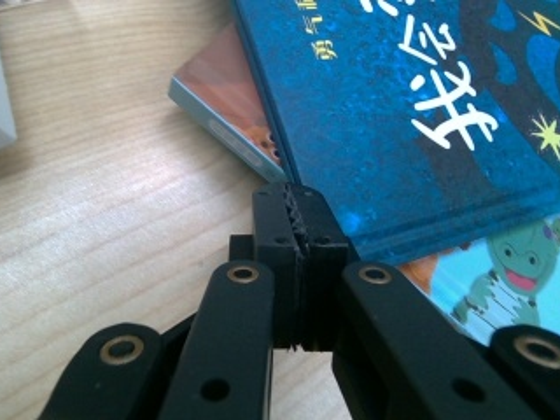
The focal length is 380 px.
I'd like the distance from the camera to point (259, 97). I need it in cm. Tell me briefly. Looks like 11.4 cm.
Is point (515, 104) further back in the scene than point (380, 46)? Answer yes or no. yes
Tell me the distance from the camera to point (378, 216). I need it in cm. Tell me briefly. Somewhere near 10.1 cm.
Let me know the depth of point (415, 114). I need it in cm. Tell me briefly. Somewhere near 11.7 cm.
